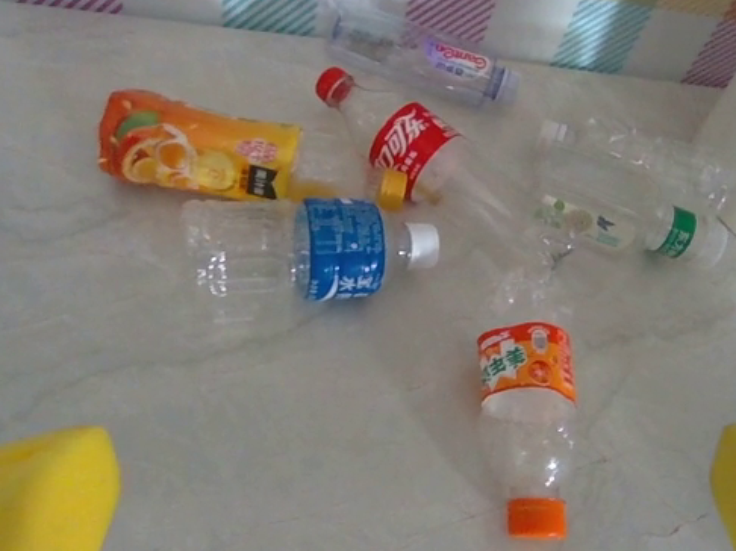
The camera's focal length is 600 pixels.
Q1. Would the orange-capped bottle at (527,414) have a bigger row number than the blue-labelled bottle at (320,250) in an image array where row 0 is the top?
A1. yes

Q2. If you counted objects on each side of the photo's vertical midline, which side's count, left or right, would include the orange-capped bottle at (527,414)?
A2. right

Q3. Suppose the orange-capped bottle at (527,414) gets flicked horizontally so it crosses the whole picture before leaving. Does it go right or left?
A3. left

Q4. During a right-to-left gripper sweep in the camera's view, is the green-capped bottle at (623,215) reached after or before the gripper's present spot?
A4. before

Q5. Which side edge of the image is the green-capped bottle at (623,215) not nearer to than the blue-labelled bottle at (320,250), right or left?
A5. left

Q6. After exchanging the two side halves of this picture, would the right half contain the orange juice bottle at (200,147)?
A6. yes

